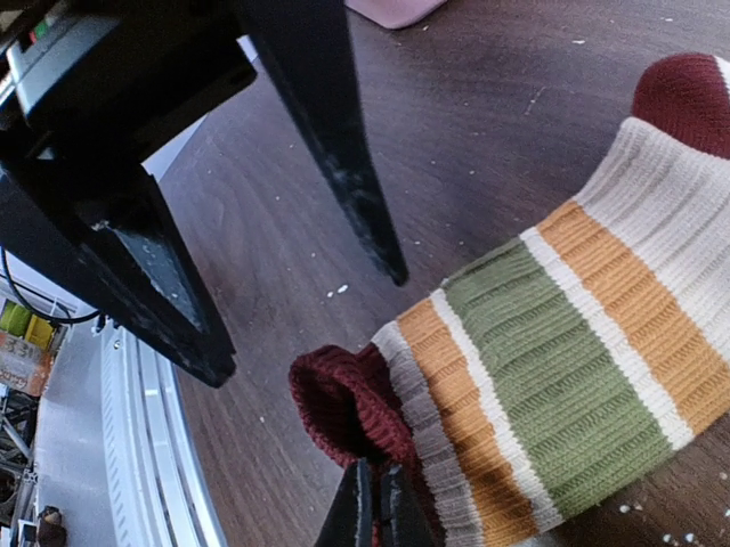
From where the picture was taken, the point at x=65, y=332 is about 593 mm away.
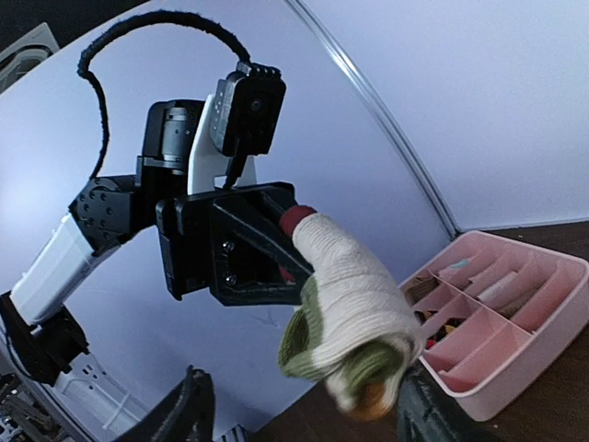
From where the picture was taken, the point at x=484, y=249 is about 486 mm away.
